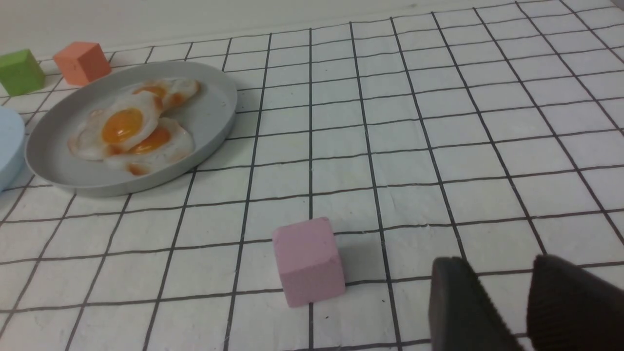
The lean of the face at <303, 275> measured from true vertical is 4°.
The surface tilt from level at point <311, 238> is 1°.
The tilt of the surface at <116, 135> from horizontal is 20°.
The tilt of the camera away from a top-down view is 47°.
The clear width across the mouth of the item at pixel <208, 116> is 17.8 centimetres.
